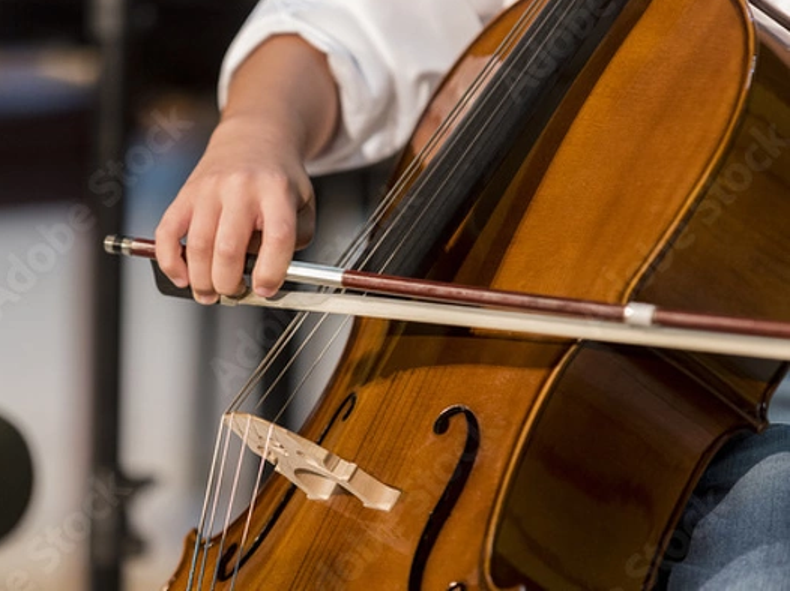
**Question:** What's the depth to the cello bridge located at [310, 464] (inches)? Answer in JSON.
**Answer:** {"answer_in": 33.0}

**Question:** Can you measure the cello bridge located at [310, 464] to the spot at pixel [732, 495] (inches)? Answer in JSON.
**Answer:** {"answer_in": 9.5}

**Question:** Can you tell if the spot at pixel [526, 156] is more than 86 inches away from the camera? Answer in JSON.
**Answer:** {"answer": false}

**Question:** I'm wondering how far the spot at pixel [745, 152] is from the spot at pixel [526, 156]. I need it in inches. Answer in JSON.
**Answer:** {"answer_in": 5.0}

